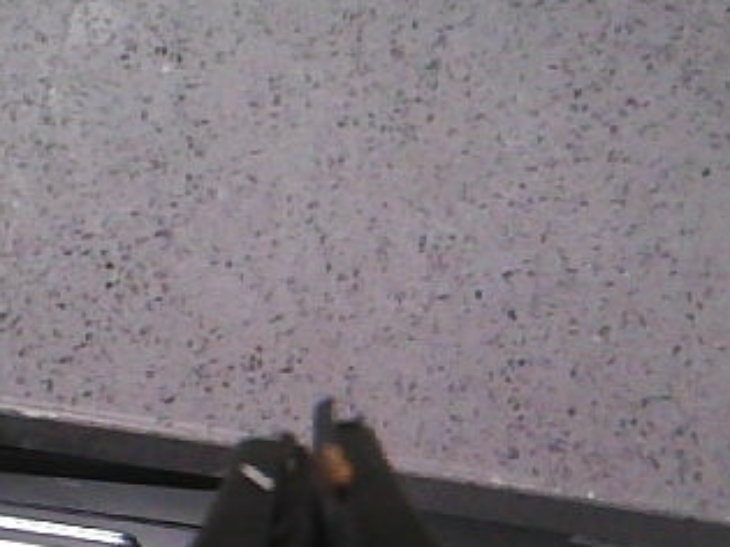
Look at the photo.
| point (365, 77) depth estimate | 32 centimetres. |
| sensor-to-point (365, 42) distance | 33 centimetres. |
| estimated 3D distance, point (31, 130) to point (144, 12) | 5 centimetres. |
